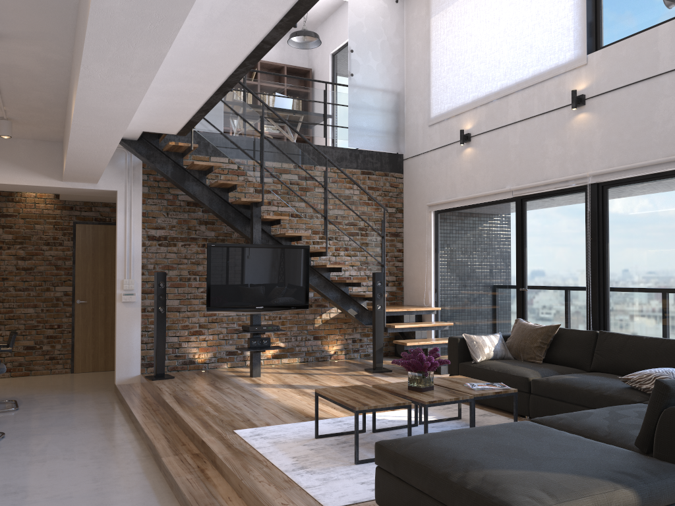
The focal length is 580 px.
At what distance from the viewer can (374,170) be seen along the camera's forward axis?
837cm

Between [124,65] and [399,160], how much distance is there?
5968mm

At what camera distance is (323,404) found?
529 centimetres

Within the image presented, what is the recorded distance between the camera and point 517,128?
6.50 m

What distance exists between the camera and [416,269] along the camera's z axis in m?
8.24

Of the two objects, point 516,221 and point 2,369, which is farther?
point 516,221

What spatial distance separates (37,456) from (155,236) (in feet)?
10.3

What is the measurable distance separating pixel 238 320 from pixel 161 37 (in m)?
5.16

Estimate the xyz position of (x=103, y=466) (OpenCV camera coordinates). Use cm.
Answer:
(-167, 146, 417)

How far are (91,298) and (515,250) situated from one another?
5.78 meters

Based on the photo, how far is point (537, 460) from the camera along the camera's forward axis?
247 cm

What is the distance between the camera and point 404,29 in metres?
8.57

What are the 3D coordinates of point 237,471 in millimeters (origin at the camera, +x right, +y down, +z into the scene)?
(-593, 1243, 3469)

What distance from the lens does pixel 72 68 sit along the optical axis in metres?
3.95

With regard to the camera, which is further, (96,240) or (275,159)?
(96,240)

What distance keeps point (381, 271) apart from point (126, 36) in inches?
198

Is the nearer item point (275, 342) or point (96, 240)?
point (275, 342)

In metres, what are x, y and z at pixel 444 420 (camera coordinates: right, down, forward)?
(0.85, 1.26, 4.63)

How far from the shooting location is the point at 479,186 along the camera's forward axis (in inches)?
278

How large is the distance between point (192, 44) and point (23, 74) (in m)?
1.52

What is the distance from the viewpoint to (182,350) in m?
7.11

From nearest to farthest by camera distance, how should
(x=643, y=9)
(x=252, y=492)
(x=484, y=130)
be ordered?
(x=252, y=492) → (x=643, y=9) → (x=484, y=130)

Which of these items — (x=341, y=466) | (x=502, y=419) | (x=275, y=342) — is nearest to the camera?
(x=341, y=466)
